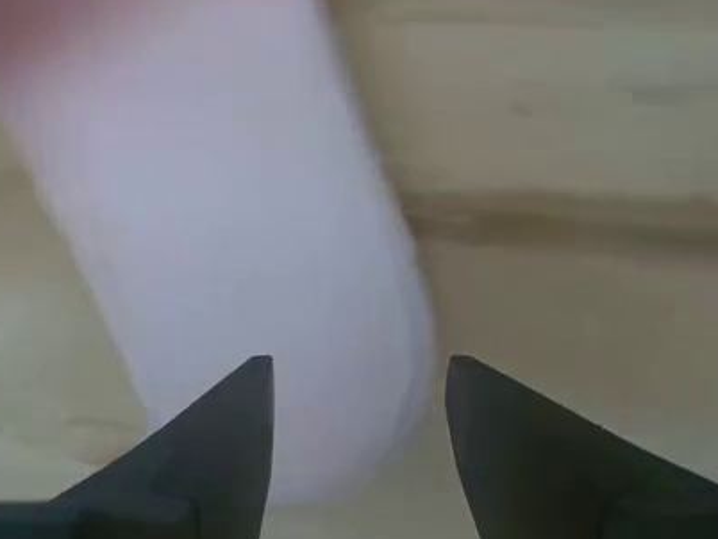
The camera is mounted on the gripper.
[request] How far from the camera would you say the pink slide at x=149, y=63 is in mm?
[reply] 151
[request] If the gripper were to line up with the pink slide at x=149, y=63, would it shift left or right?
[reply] left
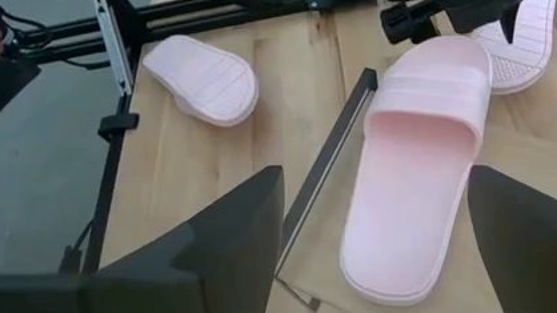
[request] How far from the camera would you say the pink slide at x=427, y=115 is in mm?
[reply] 343
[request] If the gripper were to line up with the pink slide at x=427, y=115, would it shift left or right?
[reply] right
